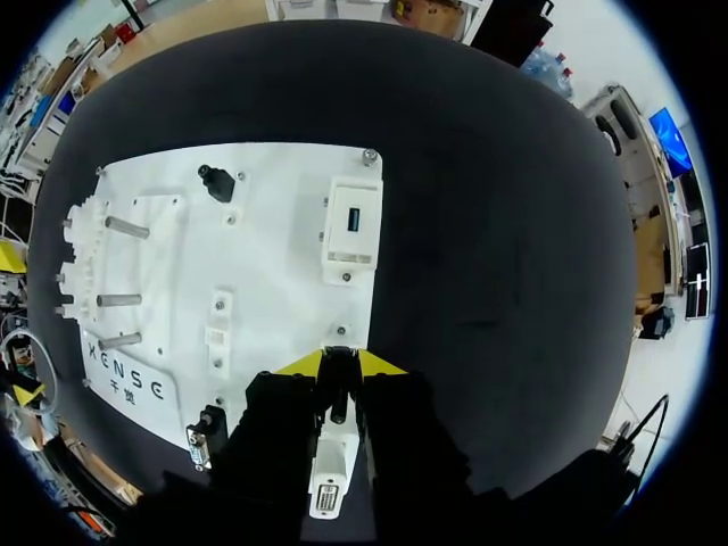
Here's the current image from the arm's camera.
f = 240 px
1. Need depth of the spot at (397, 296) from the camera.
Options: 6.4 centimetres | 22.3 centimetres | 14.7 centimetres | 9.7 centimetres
14.7 centimetres
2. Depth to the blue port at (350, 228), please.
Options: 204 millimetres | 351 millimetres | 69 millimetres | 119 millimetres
119 millimetres
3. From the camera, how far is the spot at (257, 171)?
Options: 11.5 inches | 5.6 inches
5.6 inches
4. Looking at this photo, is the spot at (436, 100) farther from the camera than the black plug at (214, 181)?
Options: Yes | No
Yes
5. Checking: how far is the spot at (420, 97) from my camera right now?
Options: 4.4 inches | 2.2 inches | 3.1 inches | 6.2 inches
6.2 inches
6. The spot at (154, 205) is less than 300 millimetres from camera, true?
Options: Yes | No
Yes
